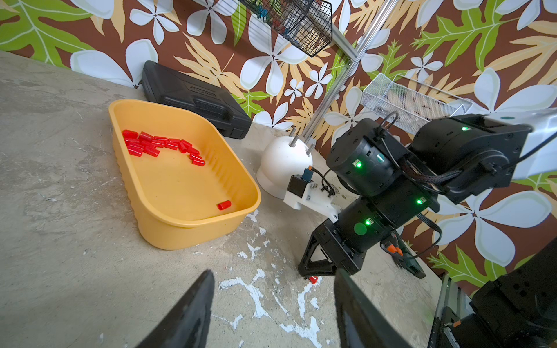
Prompt: The black case at (192,97) is the target. How far do I shift sideways and vertically to align?
Response: left: 191 mm, then up: 28 mm

Prompt: How far forward, along the gripper's axis, is the red sleeve at (313,279) from the tips of the jaws?
Response: around 146 mm

Prompt: The red sleeve at (313,279), left or right of the fingertips, and how much?
Response: right: 60 mm

Prompt: Estimate the left/right move needed to align the gripper with the lone sleeve at (224,205).
Response: left: 86 mm

Prompt: Project the fingertip-to-black case at (192,97) vector onto the approach axis: how long is it?
Response: around 406 mm

